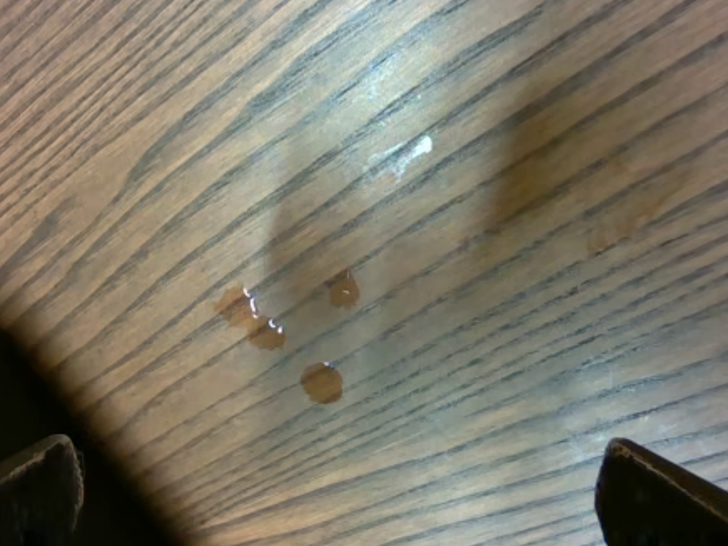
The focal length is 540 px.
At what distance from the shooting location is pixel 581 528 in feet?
0.545

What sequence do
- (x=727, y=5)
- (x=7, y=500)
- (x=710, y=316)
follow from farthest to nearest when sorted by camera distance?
(x=710, y=316) > (x=727, y=5) > (x=7, y=500)

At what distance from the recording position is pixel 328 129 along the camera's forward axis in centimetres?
14.3

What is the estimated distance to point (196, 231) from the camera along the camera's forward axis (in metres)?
0.158

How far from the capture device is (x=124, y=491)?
0.630 feet

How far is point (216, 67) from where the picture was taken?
14.3 cm

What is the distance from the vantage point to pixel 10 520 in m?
0.074

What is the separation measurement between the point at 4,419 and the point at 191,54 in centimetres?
12.7

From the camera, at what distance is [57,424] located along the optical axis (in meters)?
0.181

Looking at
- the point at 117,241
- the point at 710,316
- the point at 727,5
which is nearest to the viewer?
the point at 727,5

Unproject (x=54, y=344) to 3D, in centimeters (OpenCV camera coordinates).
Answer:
(-10.6, 2.5, 18.0)

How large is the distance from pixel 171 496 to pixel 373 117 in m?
0.149

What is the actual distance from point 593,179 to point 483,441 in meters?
0.081

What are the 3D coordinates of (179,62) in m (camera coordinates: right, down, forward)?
(-0.050, -0.057, 0.144)

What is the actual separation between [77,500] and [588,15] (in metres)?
0.147

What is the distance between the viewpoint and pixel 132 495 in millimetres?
194

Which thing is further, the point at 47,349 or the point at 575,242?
the point at 47,349

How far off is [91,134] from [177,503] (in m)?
0.130

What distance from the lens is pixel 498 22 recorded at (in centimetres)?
12.9

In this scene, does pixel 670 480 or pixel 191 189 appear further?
pixel 191 189

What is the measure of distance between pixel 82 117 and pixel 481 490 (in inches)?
6.44

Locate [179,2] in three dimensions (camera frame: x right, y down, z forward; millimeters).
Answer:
(-49, -72, 140)

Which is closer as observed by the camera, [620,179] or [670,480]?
[670,480]
